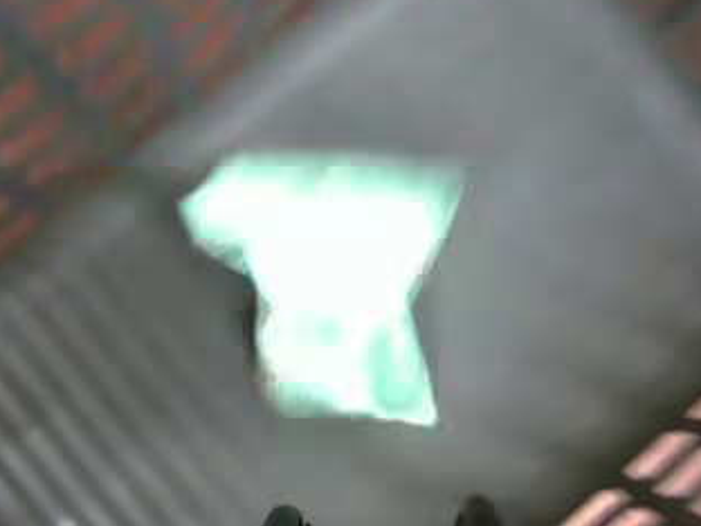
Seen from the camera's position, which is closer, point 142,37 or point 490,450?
point 142,37

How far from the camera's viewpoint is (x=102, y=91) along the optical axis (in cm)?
25.3

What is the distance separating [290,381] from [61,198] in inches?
4.66

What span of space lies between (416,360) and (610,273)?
3.71 inches

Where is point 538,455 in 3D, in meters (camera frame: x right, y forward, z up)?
(0.081, 0.311, -0.083)

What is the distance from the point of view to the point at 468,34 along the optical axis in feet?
1.077

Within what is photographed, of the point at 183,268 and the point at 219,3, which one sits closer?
the point at 219,3

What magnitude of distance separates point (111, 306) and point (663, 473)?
23.0 centimetres

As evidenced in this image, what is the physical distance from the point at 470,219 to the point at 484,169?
0.075 feet

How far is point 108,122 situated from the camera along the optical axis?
0.270m

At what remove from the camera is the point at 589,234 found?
0.323m

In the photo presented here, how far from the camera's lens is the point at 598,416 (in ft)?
1.025

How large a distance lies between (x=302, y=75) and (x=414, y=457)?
0.172 m

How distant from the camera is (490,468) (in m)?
0.310

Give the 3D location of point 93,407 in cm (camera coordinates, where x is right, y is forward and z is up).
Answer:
(-10.8, 30.6, -6.1)

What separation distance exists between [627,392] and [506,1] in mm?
182

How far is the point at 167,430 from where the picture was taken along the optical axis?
0.306 meters

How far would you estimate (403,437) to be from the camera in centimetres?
31.1

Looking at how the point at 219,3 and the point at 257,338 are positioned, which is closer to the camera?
the point at 219,3

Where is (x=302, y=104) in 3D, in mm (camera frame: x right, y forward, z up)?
(-21, 321, 69)

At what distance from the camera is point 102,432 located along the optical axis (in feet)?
1.000
